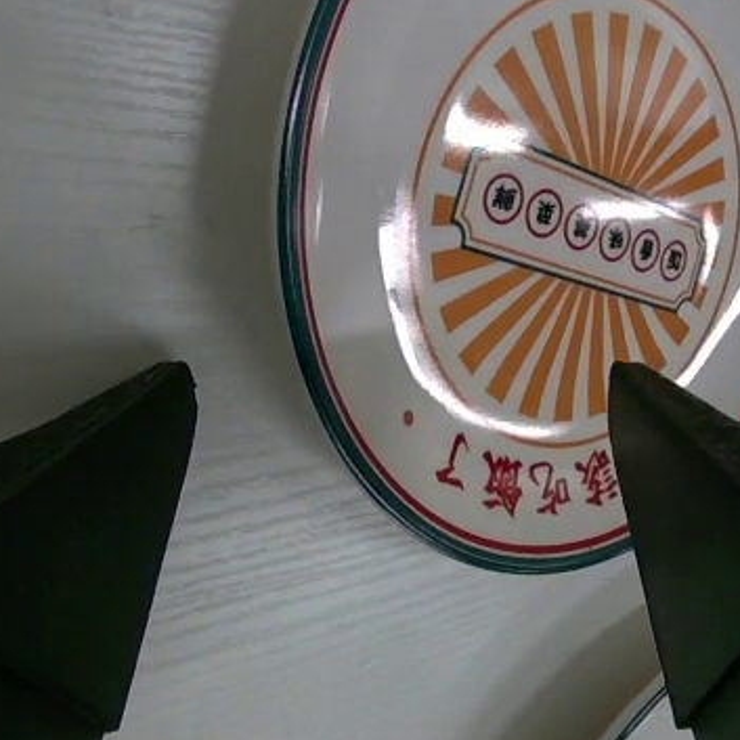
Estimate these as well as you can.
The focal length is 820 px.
forward TCP travel left to the plate at (x=569, y=141):
66 millimetres
the plate at (x=569, y=141) horizontal side vs hand:
right
